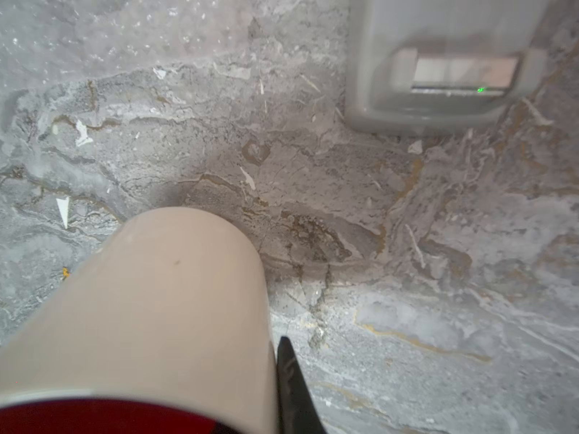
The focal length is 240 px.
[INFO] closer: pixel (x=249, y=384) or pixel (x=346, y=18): pixel (x=249, y=384)
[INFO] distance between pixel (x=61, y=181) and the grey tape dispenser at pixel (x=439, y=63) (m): 0.199
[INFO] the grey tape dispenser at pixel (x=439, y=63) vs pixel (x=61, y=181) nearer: grey tape dispenser at pixel (x=439, y=63)
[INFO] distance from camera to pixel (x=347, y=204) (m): 0.126
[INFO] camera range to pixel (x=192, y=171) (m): 0.130
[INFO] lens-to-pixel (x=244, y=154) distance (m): 0.126
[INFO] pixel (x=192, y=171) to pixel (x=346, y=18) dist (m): 0.100
